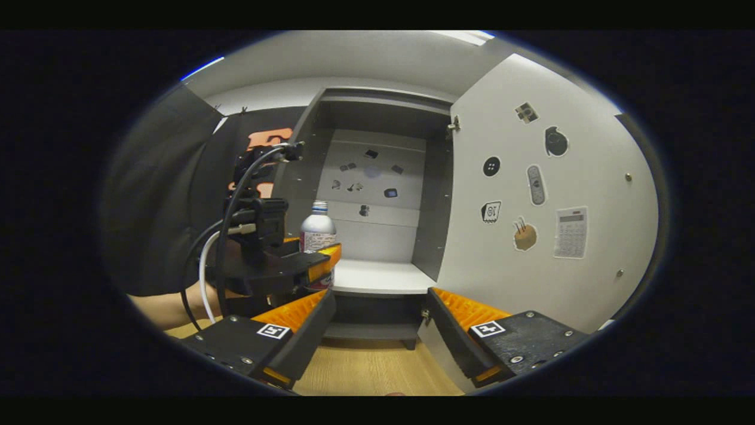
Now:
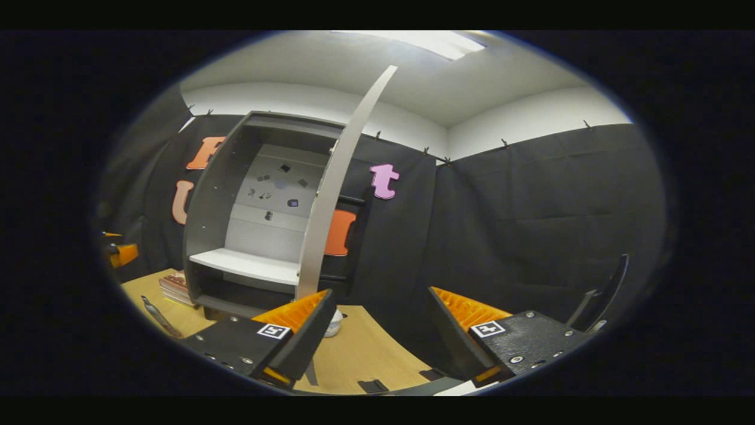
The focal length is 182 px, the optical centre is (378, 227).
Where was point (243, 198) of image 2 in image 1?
[326, 193]
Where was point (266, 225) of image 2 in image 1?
[362, 222]
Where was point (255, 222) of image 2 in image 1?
[348, 220]
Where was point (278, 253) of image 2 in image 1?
[383, 254]
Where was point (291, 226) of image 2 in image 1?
[393, 220]
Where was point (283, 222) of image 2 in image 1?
[383, 216]
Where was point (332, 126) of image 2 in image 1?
[436, 104]
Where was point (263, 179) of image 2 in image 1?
[348, 168]
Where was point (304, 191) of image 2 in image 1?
[402, 178]
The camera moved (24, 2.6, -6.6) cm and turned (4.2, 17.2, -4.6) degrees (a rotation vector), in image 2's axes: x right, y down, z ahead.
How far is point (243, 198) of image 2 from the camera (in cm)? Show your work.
In image 1: (326, 193)
Lens distortion: too large to triangulate
Estimated depth ≈ 62.8 cm
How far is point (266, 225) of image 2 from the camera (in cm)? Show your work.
In image 1: (362, 222)
Lens distortion: too large to triangulate
Estimated depth ≈ 68.6 cm
